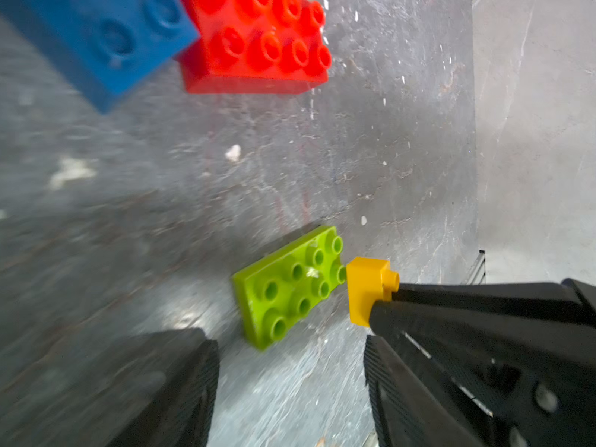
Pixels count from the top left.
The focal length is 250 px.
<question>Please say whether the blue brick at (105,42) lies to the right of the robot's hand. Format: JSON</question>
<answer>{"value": false}</answer>
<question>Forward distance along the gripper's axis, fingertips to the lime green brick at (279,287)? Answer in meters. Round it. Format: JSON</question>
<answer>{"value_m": 0.02}</answer>
